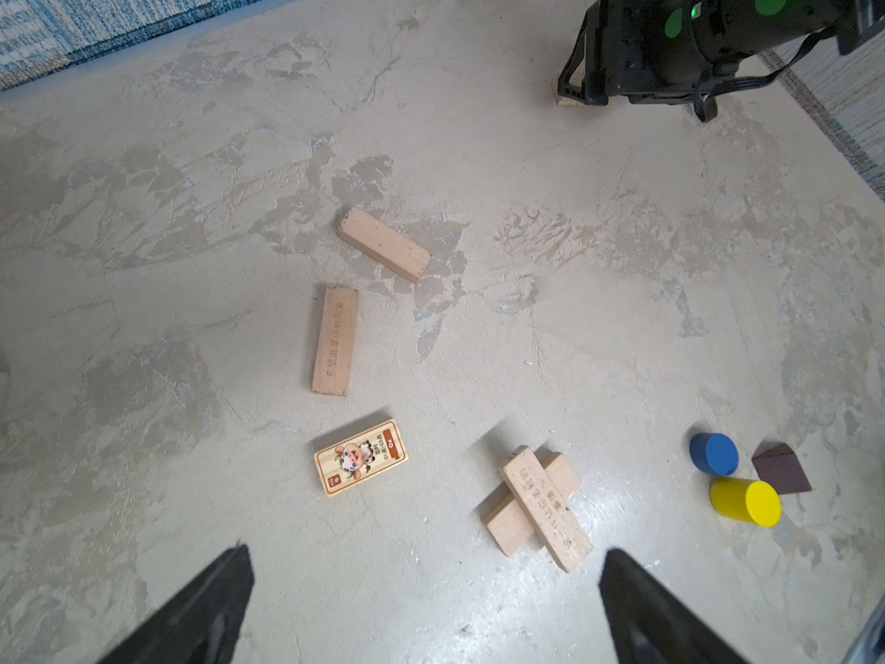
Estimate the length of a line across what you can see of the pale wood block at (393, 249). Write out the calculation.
Actual size ≈ 7.5 cm
Endpoints: (343, 219), (425, 269)
Size in pixels = √((425 - 343)² + (269 - 219)²) = 96 px
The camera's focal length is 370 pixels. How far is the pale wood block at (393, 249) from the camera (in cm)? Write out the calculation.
Depth = focal length × actual size / size in pixels = 370 × 7.5 / 96 = 28.9 cm
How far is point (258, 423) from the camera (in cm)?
26.5
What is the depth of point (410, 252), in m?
0.299
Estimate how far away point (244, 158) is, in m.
0.313
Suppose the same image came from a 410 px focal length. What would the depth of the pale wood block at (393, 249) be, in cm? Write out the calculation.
Depth = focal length × actual size / size in pixels = 410 × 7.5 / 96 = 32.0 cm
